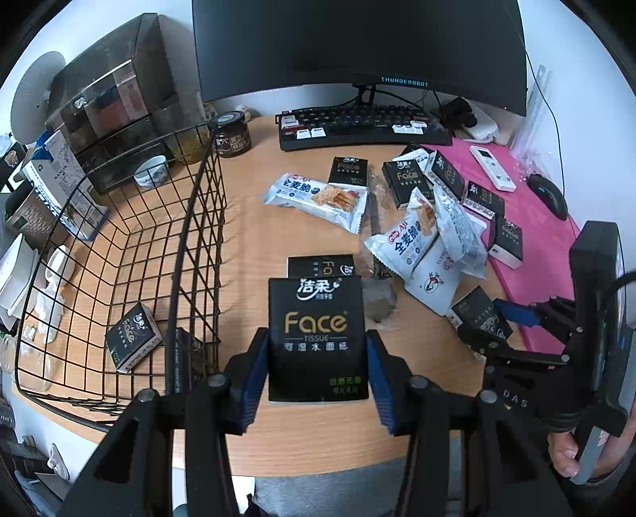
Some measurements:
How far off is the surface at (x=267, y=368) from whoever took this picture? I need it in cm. ~10.4 centimeters
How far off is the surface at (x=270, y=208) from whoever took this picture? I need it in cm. ~26.9 centimeters
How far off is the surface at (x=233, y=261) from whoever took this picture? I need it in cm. ~23.7 centimeters
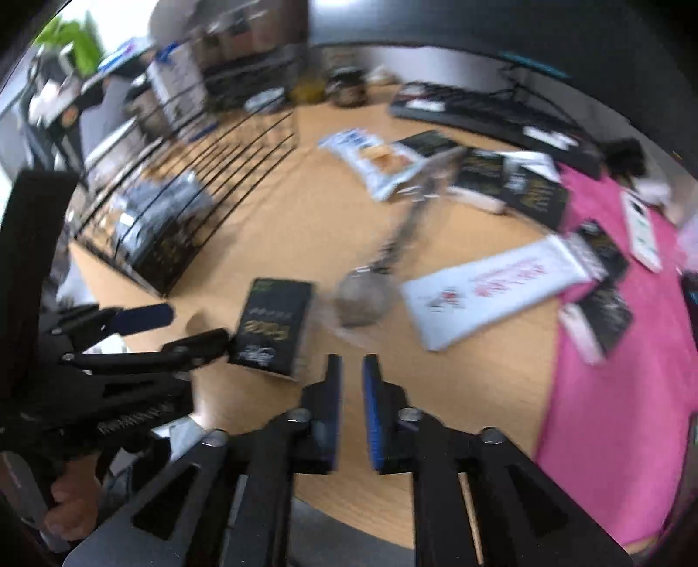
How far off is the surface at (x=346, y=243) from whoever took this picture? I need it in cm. ~20.6 centimeters
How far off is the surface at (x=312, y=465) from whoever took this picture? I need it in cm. ~6.4 centimeters
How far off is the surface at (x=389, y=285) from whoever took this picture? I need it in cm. ~18.3 centimeters
